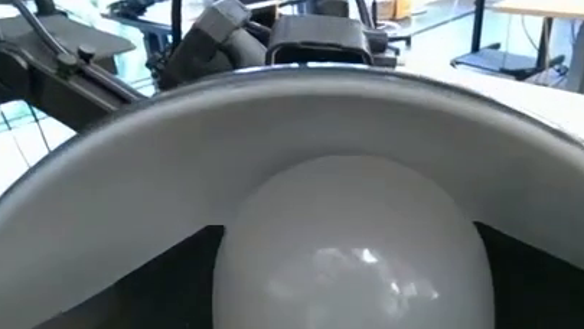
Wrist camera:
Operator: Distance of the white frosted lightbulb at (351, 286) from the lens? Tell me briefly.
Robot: Approximately 3.2 inches.
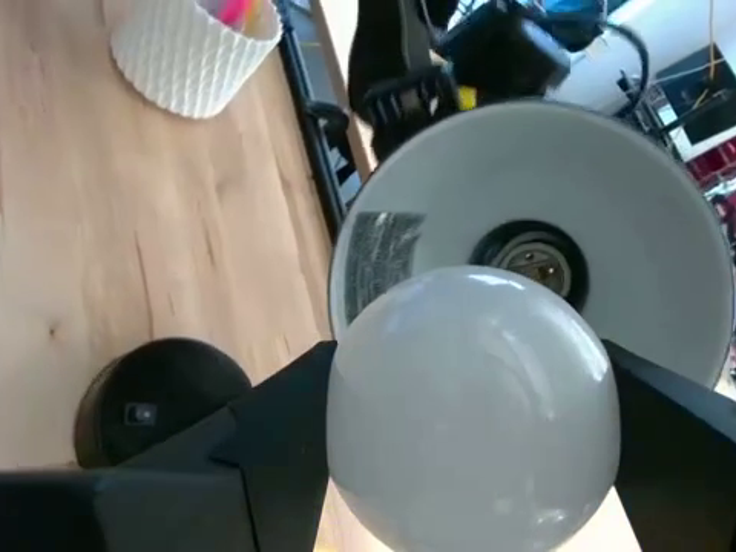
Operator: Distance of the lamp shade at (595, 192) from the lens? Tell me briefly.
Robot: Approximately 6.8 inches.
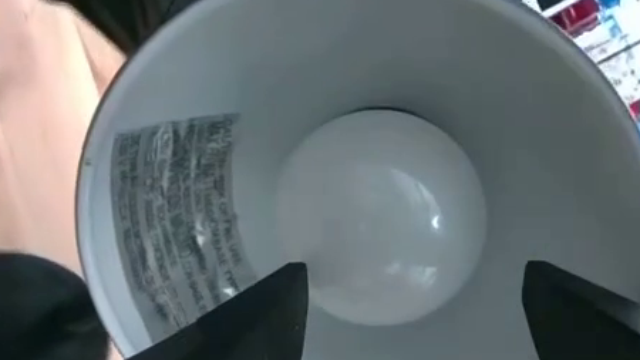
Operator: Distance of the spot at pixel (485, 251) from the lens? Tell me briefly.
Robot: Approximately 5.3 inches.
